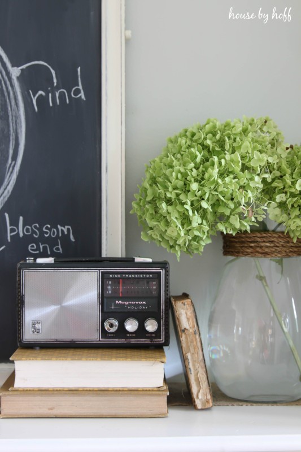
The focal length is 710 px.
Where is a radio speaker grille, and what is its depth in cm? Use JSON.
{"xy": [60, 305], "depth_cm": 88.7}
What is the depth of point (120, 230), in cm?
102.3
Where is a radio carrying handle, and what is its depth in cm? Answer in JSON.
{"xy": [95, 259], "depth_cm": 92.1}
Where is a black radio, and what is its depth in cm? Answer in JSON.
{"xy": [93, 303], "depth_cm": 88.9}
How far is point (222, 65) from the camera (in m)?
1.063
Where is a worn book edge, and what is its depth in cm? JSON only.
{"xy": [192, 351], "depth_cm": 88.1}
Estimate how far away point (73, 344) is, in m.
0.889
